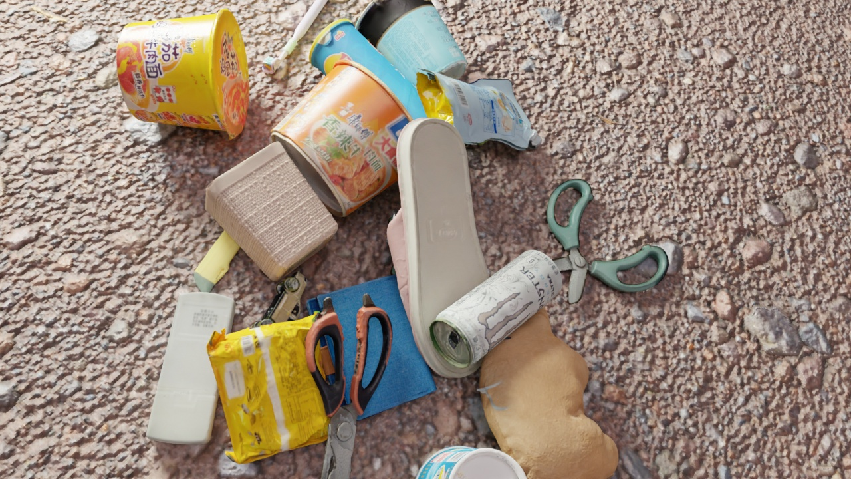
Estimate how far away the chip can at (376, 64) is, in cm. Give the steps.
Edges: (328, 24), (422, 117)
Real span parallel to the image plane ≈ 16.0 cm
Apparent span = √((422 - 328)² + (117 - 24)²) = 132 px
Focal length ≈ 610 px
Depth = focal length · real span / apparent span = 610 · 16.0 / 132 = 73.9 cm
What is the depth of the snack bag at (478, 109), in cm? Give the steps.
Edges: (417, 72), (540, 143)
Real span parallel to the image plane ≈ 17.3 cm
Apparent span = √((540 - 417)² + (143 - 72)²) = 142 px
Depth = focal length · real span / apparent span = 610 · 17.3 / 142 = 74.3 cm
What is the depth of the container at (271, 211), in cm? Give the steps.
Edges: (235, 166), (305, 261)
Real span parallel to the image plane ≈ 12.5 cm
Apparent span = √((305 - 235)² + (261 - 166)²) = 118 px
Depth = focal length · real span / apparent span = 610 · 12.5 / 118 = 64.6 cm
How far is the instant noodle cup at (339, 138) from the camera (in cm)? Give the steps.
Edges: (310, 91), (388, 187)
Real span parallel to the image plane ≈ 13.7 cm
Apparent span = √((388 - 310)² + (187 - 91)²) = 124 px
Depth = focal length · real span / apparent span = 610 · 13.7 / 124 = 67.4 cm
